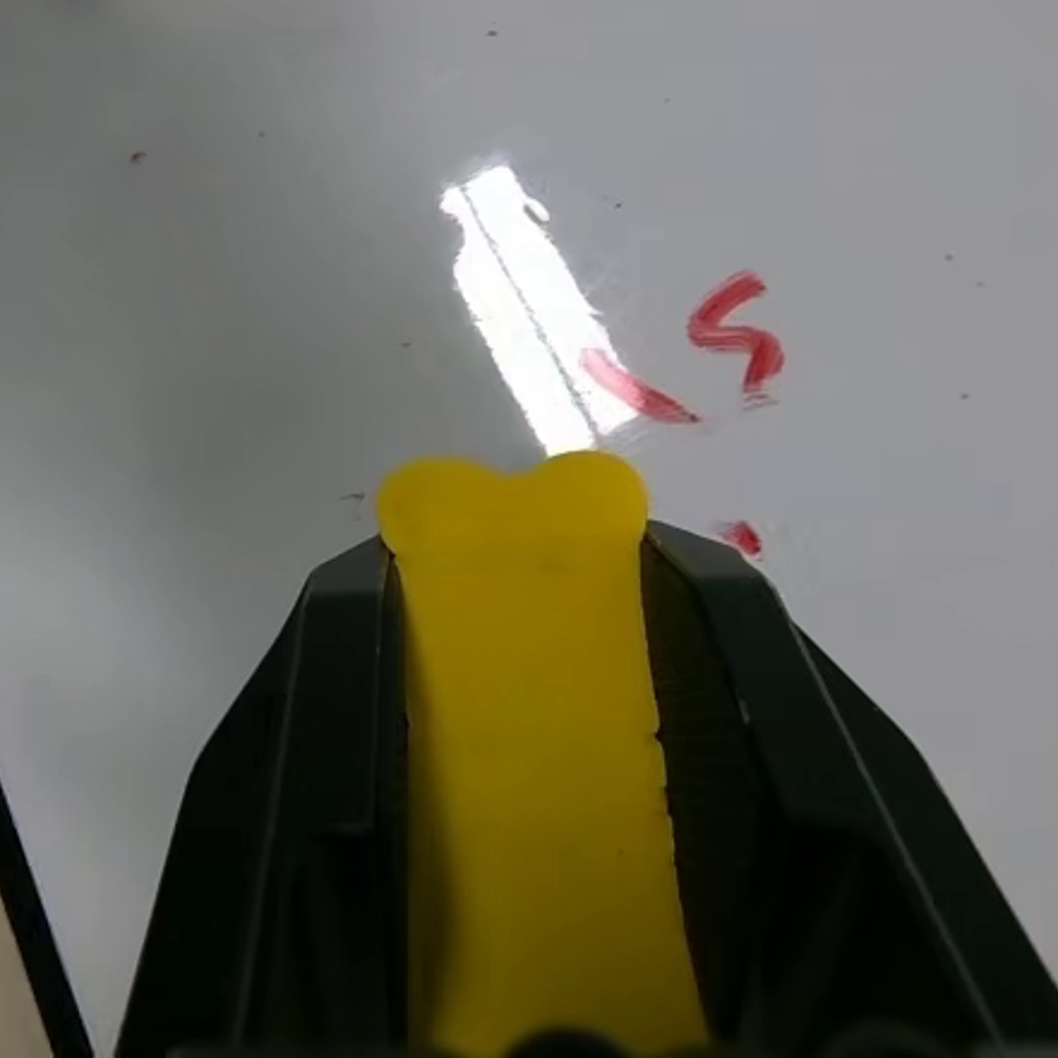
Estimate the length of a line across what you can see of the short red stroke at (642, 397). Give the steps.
True size ≈ 1.6 cm
Edges: (581, 354), (681, 424)
Apparent size = √((681 - 581)² + (424 - 354)²) = 122 px
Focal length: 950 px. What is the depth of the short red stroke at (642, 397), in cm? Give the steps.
Depth = focal length · true size / apparent size = 950 · 1.6 / 122 = 12.5 cm
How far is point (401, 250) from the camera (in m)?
0.131
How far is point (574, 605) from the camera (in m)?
0.089
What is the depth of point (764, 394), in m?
0.122
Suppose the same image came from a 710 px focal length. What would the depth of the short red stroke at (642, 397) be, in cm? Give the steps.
Depth = focal length · true size / apparent size = 710 · 1.6 / 122 = 9.3 cm
